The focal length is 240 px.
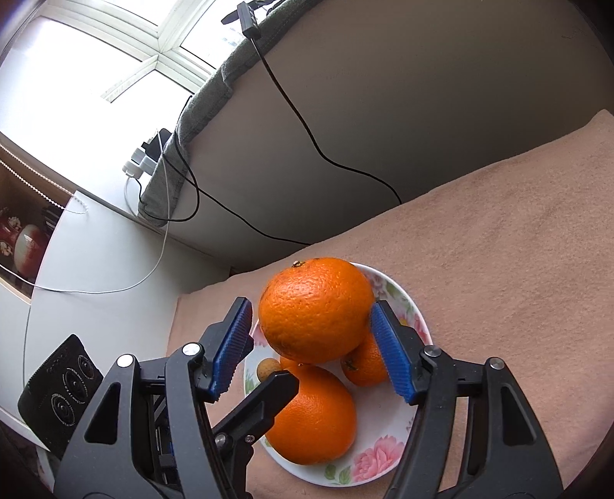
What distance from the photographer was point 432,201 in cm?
17.3

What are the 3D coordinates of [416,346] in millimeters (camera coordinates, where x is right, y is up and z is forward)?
(41, -37, 77)

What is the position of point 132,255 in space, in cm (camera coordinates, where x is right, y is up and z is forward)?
(-43.3, -1.7, 47.4)

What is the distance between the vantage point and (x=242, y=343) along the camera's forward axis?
0.320ft

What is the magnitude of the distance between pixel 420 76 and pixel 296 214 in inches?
11.92

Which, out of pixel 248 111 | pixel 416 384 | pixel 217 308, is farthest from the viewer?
pixel 217 308

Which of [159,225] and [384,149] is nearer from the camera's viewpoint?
[384,149]

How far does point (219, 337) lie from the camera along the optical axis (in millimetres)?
84

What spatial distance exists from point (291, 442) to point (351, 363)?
0.213 feet

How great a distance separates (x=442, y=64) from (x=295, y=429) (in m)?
0.356

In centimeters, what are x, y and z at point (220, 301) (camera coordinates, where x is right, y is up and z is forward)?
(-14.3, -8.6, 36.8)

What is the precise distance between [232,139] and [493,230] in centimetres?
31.7

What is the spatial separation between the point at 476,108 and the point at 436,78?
73 millimetres

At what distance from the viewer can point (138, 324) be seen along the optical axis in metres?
0.438

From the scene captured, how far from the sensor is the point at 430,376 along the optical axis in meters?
0.062

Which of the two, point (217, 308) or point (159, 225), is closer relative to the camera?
point (217, 308)

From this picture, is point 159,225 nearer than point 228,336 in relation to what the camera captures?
No

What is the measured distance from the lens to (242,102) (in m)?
0.244

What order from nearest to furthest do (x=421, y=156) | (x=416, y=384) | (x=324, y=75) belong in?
(x=416, y=384) < (x=324, y=75) < (x=421, y=156)

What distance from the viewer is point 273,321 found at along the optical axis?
0.398ft

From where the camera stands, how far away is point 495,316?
0.357 feet

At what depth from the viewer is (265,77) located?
0.216 meters

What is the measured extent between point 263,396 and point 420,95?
316 mm
